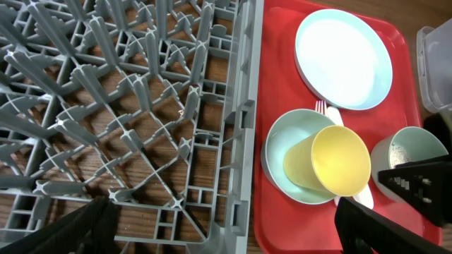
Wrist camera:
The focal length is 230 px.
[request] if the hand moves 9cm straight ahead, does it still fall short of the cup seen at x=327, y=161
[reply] yes
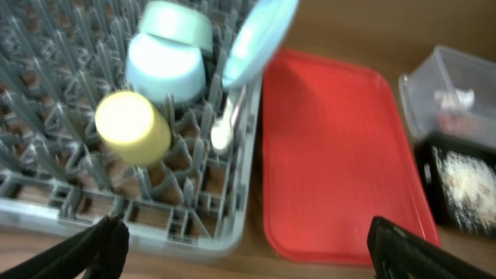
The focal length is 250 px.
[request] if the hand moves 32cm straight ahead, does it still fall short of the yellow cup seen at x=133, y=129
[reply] no
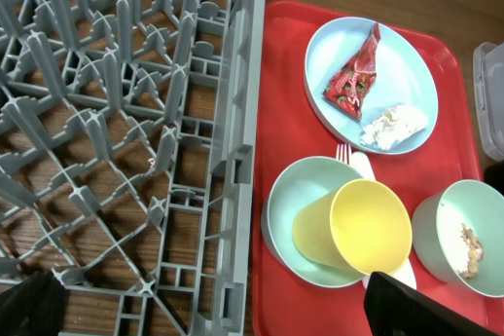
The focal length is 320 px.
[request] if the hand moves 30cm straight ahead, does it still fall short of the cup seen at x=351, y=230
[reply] no
